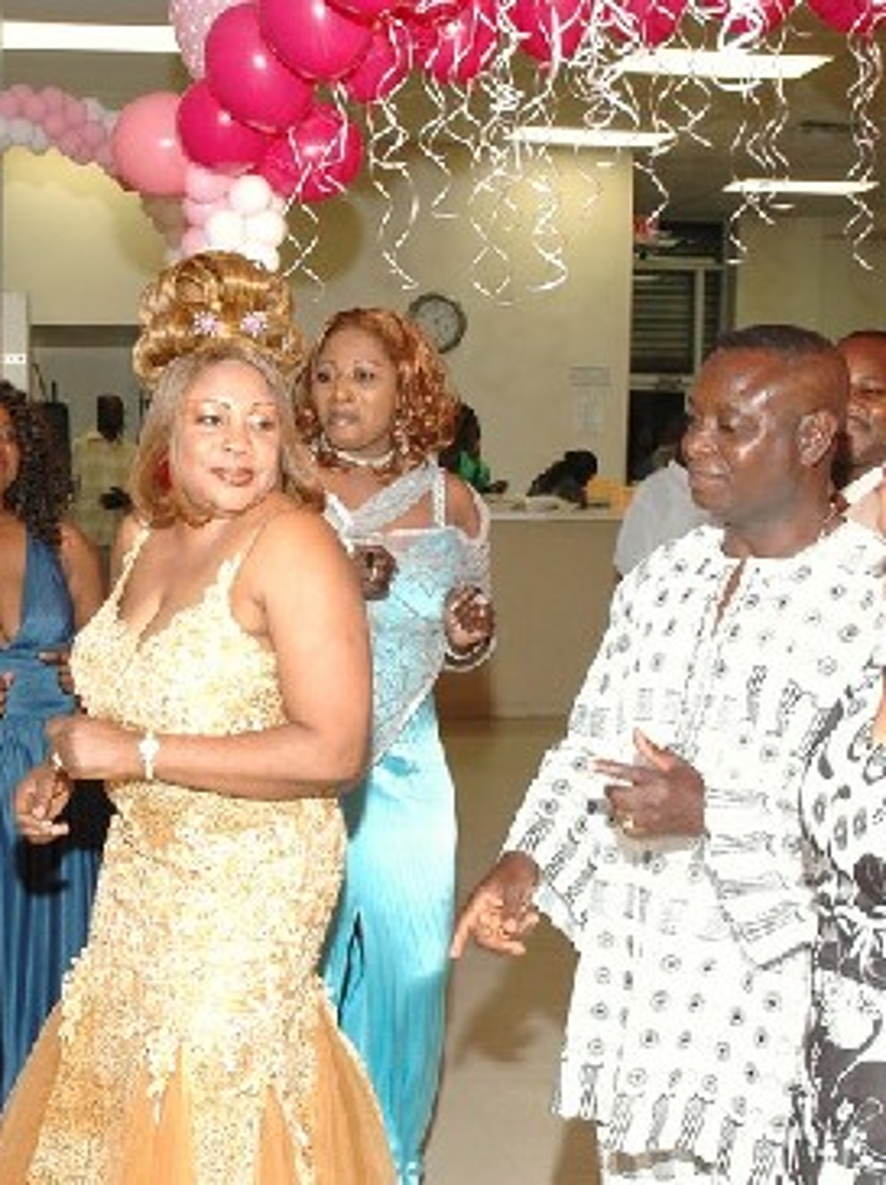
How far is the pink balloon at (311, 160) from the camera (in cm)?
587.5
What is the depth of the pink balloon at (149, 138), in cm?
652.0
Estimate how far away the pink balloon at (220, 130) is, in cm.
588.3
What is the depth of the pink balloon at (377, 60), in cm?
543.9
